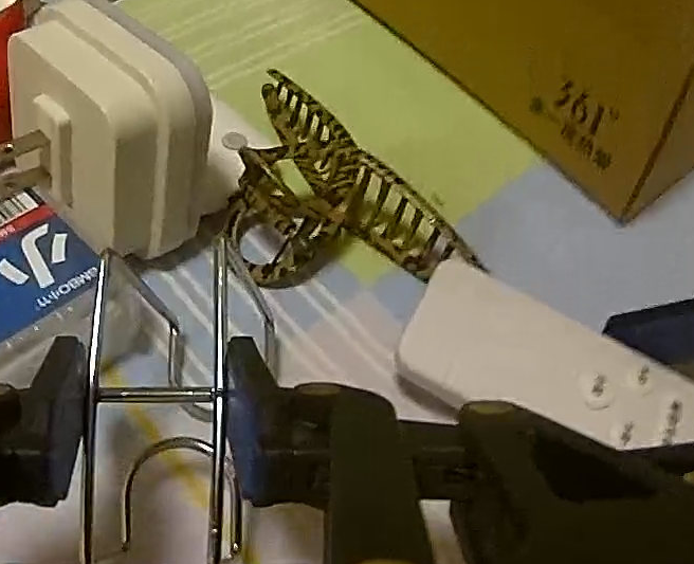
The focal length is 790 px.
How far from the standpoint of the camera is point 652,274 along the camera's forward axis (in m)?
0.255

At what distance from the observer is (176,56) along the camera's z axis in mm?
196

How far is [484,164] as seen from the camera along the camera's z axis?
10.86 inches

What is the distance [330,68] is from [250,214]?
9.3cm

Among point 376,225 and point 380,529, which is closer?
point 380,529

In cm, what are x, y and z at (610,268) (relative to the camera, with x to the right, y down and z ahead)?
(8.9, -0.2, 25.4)

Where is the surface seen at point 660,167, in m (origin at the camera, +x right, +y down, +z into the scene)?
(0.107, -0.034, 0.251)

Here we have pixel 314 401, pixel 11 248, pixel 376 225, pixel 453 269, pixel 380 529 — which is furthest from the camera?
pixel 376 225

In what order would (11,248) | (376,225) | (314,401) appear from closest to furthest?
(314,401) → (11,248) → (376,225)

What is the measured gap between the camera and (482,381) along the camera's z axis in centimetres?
19.7

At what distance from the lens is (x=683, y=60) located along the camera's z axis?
211 millimetres

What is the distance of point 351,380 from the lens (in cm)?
21.7

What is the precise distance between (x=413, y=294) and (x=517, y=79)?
0.091 metres

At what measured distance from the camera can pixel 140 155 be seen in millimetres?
192

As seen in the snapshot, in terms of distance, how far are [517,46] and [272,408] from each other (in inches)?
7.47

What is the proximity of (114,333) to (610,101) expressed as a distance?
16.8 cm

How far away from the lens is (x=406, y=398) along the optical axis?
217 millimetres

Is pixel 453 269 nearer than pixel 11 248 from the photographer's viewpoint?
No

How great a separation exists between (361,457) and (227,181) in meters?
0.154

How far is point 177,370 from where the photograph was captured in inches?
8.24

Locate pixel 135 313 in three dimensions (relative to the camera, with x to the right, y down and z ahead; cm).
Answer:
(-5.8, 0.9, 21.6)

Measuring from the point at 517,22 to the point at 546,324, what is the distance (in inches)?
4.27
